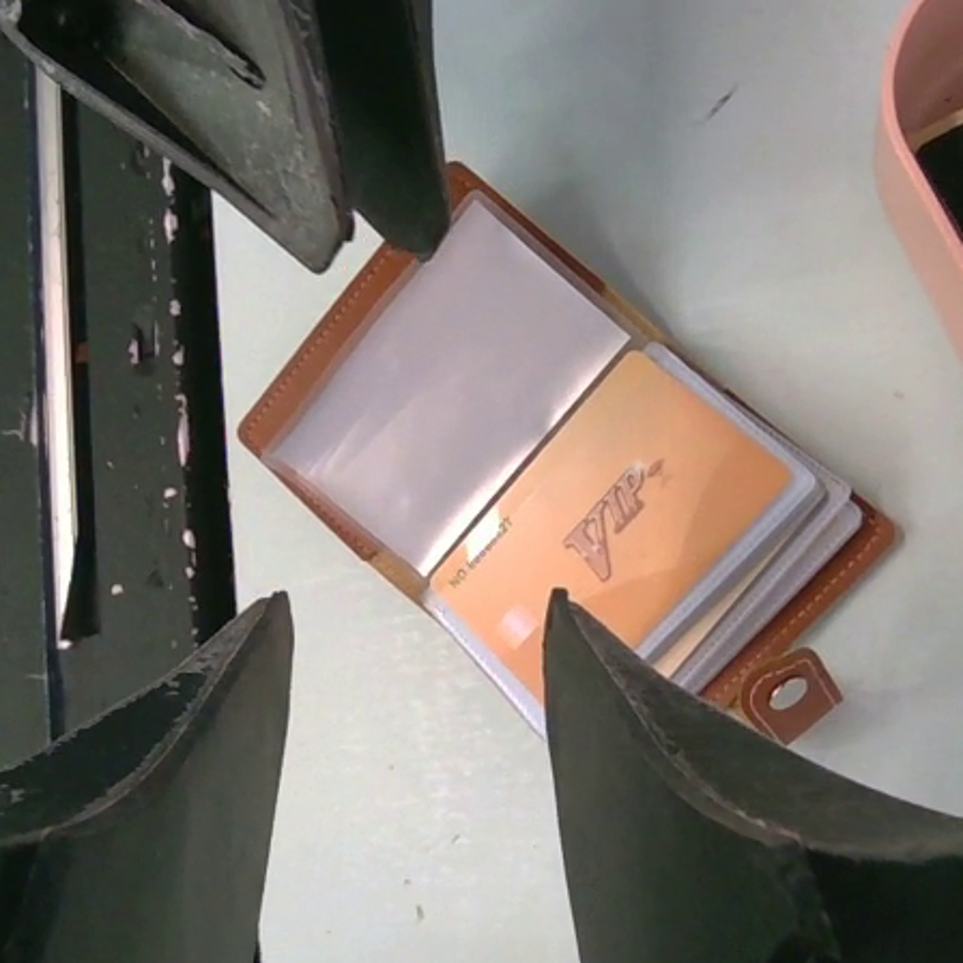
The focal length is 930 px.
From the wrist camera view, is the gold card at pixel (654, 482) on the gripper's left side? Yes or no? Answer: no
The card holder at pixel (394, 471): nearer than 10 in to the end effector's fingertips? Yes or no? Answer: yes
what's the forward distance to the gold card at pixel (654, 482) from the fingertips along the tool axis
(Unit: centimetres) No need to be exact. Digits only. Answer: 7
